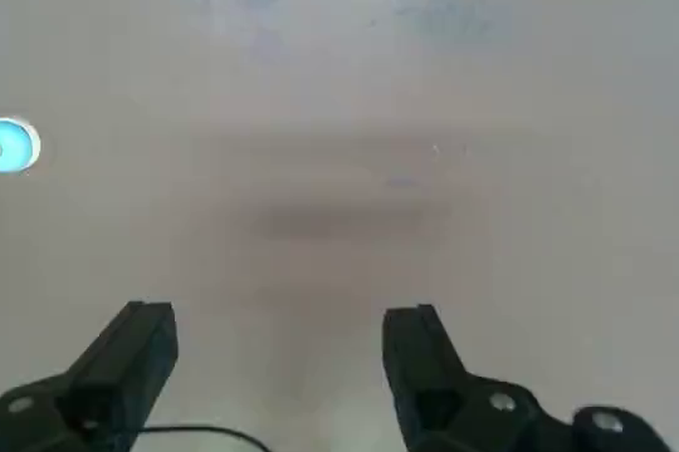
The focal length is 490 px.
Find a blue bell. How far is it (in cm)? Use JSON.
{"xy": [5, 143], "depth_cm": 53.1}
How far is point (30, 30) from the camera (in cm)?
53.2
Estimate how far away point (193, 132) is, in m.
0.560
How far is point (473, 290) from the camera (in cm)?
61.2
